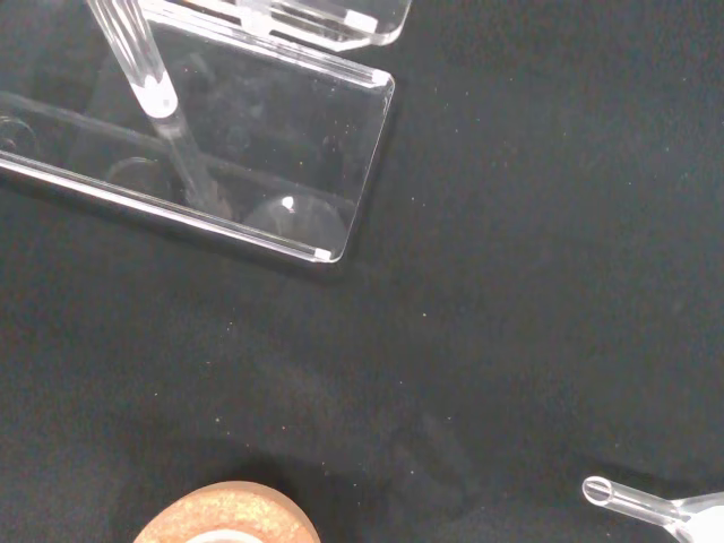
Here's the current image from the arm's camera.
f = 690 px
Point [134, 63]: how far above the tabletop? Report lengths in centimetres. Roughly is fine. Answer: around 5 cm
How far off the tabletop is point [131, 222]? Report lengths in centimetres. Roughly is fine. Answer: around 0 cm
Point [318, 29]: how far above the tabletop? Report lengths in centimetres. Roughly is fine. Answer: around 17 cm
